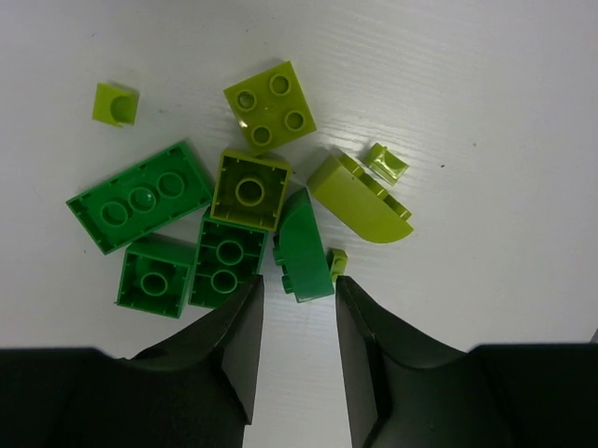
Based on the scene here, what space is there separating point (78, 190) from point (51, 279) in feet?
0.18

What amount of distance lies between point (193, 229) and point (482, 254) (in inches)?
6.46

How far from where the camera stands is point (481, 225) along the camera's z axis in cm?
20.7

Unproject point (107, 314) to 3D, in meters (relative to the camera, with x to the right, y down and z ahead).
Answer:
(-0.113, 0.049, 0.208)

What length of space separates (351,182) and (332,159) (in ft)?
0.07

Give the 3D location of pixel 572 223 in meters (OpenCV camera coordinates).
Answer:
(0.155, -0.003, 0.211)

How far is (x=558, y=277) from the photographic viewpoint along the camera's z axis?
0.22 meters

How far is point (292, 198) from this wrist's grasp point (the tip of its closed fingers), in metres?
0.05

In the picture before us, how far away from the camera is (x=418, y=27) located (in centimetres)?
17.0

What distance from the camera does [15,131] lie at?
172mm

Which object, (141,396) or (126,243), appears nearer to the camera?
(141,396)

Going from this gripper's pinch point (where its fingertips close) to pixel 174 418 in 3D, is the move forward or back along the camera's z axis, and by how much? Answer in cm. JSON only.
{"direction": "back", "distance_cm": 9.4}

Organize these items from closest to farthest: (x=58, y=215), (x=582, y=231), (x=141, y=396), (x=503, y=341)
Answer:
(x=141, y=396), (x=58, y=215), (x=582, y=231), (x=503, y=341)

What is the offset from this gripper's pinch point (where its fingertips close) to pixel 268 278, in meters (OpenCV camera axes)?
(-0.018, 0.007, 0.059)

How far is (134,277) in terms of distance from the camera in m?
0.19

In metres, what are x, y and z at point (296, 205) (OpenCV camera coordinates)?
(-0.004, -0.011, 0.169)

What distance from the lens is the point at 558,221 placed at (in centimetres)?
21.0

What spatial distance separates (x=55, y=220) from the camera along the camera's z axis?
0.615ft

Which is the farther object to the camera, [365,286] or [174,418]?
[365,286]

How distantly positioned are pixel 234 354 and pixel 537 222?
19.8 centimetres

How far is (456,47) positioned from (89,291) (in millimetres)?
229

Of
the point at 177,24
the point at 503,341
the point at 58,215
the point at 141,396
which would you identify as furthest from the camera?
the point at 503,341

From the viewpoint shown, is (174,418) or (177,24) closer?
(174,418)

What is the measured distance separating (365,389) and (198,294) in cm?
12.3

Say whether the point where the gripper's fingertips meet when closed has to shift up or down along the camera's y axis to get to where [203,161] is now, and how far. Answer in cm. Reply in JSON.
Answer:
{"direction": "up", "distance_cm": 5.5}

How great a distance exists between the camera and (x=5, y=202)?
183 millimetres

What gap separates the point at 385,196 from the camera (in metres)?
0.17
